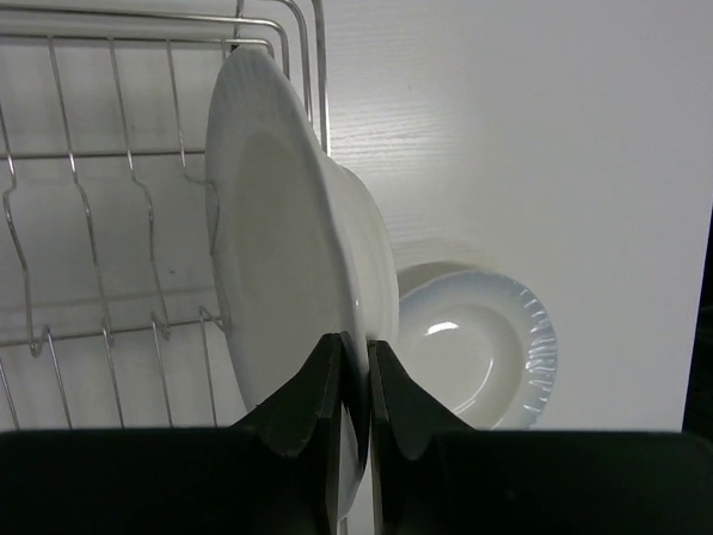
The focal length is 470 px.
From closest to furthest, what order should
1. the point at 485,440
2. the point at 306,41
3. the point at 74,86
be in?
the point at 485,440 → the point at 74,86 → the point at 306,41

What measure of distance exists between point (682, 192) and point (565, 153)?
142mm

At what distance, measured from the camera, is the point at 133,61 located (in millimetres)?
285

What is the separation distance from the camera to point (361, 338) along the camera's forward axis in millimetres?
123

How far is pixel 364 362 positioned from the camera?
123 millimetres

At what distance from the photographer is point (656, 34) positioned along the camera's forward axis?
38.3 centimetres

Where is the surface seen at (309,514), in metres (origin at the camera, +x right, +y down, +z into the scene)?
(-0.007, 0.035, 0.066)

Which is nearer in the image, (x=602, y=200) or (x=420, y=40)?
(x=420, y=40)

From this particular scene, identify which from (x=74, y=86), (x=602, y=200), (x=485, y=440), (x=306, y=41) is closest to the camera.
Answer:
(x=485, y=440)

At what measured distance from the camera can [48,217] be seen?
0.958 feet

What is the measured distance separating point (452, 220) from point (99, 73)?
10.12 inches

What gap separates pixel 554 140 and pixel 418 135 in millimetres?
119

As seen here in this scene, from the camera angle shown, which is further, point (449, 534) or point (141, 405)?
point (141, 405)

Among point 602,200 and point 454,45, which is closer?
point 454,45

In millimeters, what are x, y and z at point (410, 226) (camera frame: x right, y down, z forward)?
(41, -31, 360)

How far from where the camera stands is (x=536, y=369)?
1.349 ft

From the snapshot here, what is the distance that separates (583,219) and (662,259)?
0.356ft

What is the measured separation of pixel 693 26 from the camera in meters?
0.392

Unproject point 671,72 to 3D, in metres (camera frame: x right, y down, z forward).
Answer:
(0.268, -0.166, 0.396)

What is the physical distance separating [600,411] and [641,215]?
198 millimetres

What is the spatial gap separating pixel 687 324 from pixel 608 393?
0.369 ft

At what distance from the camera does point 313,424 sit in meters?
0.079

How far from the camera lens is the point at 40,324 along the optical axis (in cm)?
30.5
